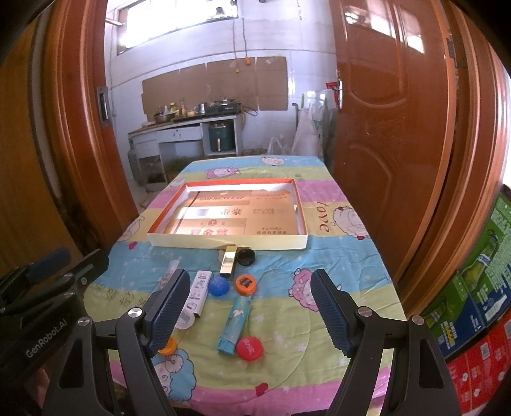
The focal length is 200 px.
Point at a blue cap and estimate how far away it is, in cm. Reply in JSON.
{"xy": [217, 286], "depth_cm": 26.5}
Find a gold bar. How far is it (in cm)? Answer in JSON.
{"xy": [228, 261], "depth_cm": 30.0}
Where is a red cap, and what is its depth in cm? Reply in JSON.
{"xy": [250, 348], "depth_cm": 18.8}
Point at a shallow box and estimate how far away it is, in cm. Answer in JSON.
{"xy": [224, 241], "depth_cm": 33.3}
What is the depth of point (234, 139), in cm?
180.7
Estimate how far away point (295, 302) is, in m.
0.247
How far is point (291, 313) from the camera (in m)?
0.235
